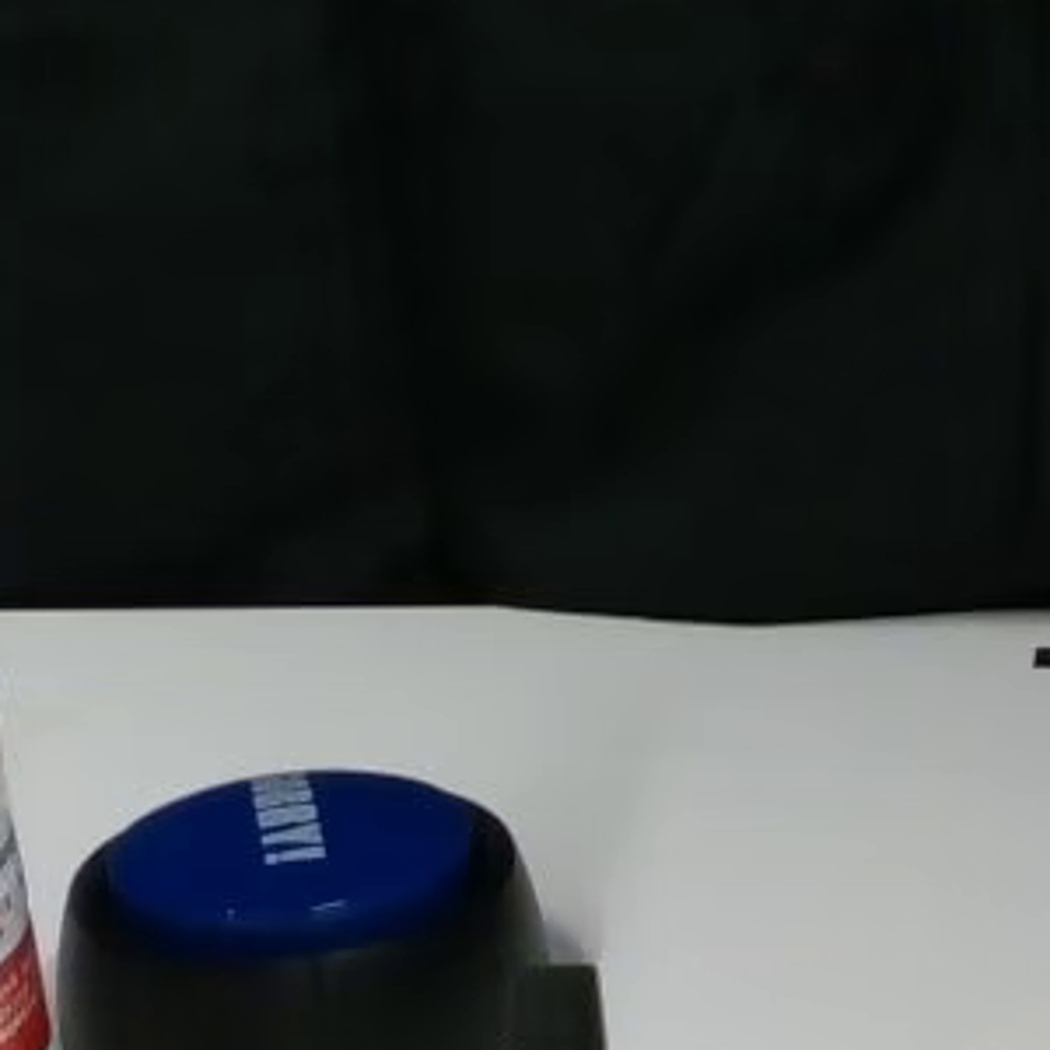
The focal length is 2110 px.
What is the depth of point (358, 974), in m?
0.340
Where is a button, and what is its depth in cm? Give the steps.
Pixel: (306, 939)
Opposite edges: (61, 950), (540, 950)
Size in pixels = 540 - 61 = 479 px
Real size ~ 8.2 cm
Depth = focal length * real size / size in pixels = 2110 * 8.2 / 479 = 36.1 cm
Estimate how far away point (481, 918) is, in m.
0.357
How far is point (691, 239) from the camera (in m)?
0.545
